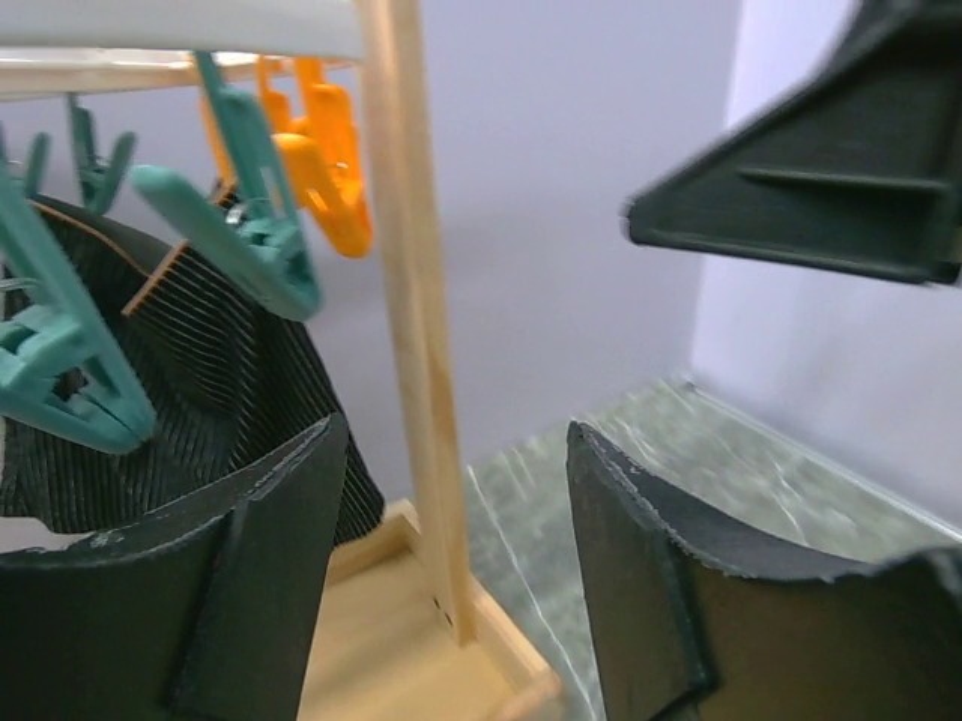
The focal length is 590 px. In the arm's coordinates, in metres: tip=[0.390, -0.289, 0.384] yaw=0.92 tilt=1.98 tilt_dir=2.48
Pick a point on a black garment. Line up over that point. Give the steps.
Black garment: pixel (235, 382)
Where the gripper would land: below the picture
Error right in the picture ≈ -0.125 m
Error up in the picture ≈ 0.141 m
Picture right, in the arm's axes = (cos(yaw), sin(yaw)) = (cos(0.92), sin(0.92)) = (0.606, 0.796)
Picture up, in the arm's axes = (-sin(yaw), cos(yaw)) = (-0.796, 0.606)
Move = error right · picture right + error up · picture up = -0.125 · (0.606, 0.796) + 0.141 · (-0.796, 0.606) = (-0.188, -0.014) m
New position = tip + move = (0.390, -0.289) + (-0.188, -0.014) = (0.202, -0.303) m
Distance to move = √((-0.188)² + (-0.014)²) = 0.189 m
Lined up before the move (within 0.02 m)? 0.189 ≥ 0.02, so no
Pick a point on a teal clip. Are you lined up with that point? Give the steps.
Teal clip: pixel (259, 248)
Where the gripper would land: below the picture
Error right in the picture ≈ -0.044 m
Error up in the picture ≈ 0.010 m
Picture right, in the arm's axes = (cos(yaw), sin(yaw)) = (cos(0.92), sin(0.92)) = (0.606, 0.796)
Picture up, in the arm's axes = (-sin(yaw), cos(yaw)) = (-0.796, 0.606)
Move = error right · picture right + error up · picture up = -0.044 · (0.606, 0.796) + 0.010 · (-0.796, 0.606) = (-0.035, -0.029) m
New position = tip + move = (0.390, -0.289) + (-0.035, -0.029) = (0.355, -0.318) m
Distance to move = √((-0.035)² + (-0.029)²) = 0.045 m
Lined up (within 0.02 m)? 0.045 ≥ 0.02, so no
